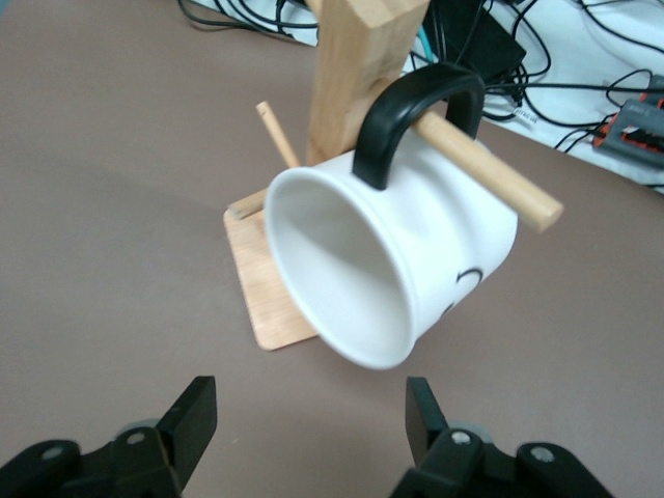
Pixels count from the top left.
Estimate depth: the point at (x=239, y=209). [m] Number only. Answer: 0.225
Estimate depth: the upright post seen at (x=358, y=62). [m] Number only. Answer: 0.137
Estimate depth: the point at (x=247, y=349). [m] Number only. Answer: 0.419
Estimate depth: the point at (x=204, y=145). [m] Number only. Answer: 0.476
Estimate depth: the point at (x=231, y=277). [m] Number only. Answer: 0.437
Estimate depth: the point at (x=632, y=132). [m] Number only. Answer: 0.505
